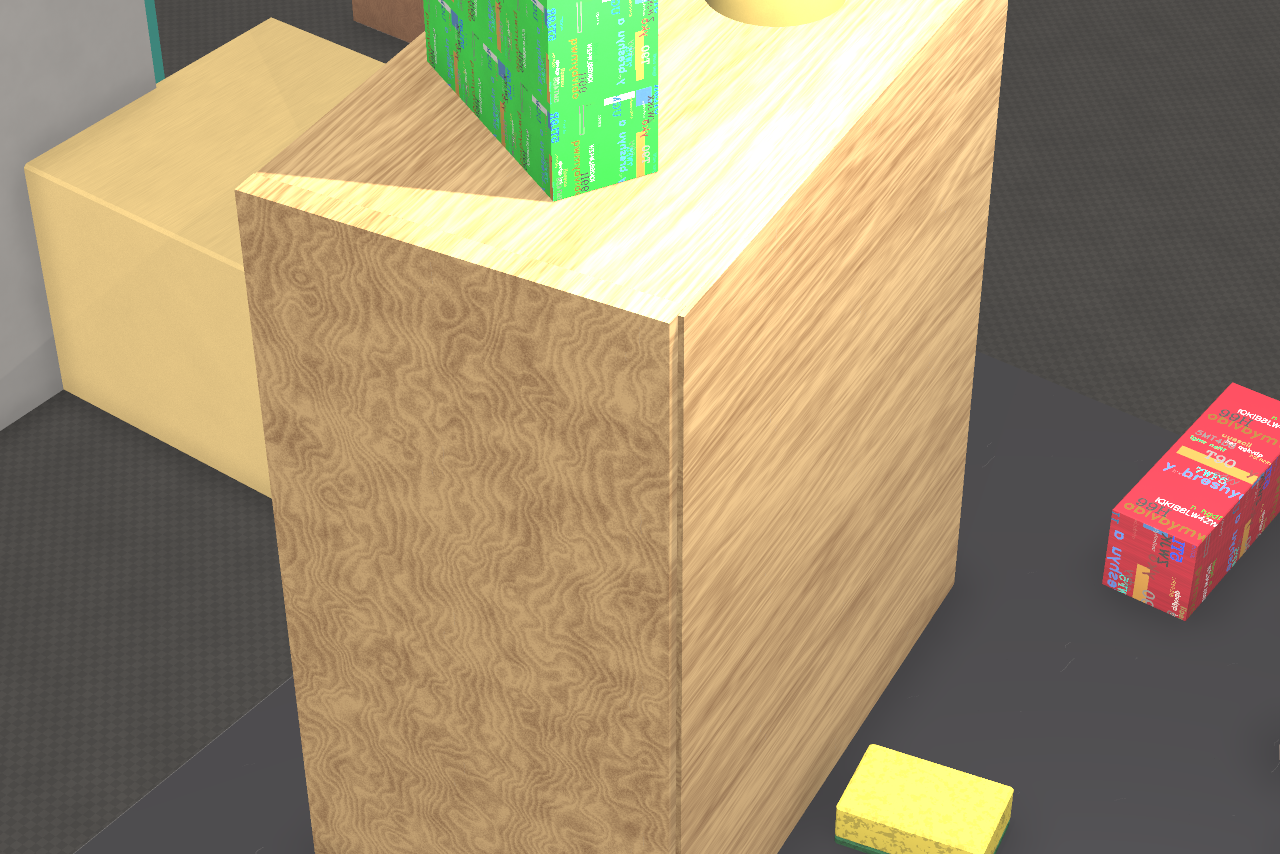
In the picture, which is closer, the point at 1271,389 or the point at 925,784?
the point at 925,784

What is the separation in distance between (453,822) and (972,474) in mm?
599

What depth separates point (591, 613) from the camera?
1457 mm

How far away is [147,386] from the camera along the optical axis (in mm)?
3014

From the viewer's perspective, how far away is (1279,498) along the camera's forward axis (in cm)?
199.4

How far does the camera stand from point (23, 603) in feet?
9.320

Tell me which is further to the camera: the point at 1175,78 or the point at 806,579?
the point at 1175,78

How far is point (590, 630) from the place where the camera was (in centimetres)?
146.6

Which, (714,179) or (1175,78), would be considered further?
(1175,78)

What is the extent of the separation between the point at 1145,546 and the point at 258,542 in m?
1.294

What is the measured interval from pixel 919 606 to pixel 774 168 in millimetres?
548

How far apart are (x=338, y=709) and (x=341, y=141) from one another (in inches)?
15.02

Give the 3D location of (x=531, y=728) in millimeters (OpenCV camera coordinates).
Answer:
(-64, 178, 1542)

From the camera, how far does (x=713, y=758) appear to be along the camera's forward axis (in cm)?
155.7

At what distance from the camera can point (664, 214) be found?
4.536 feet

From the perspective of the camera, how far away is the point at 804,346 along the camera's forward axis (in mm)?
1487

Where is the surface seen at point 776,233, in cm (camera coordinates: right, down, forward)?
(7.3, -10.3, 139.3)
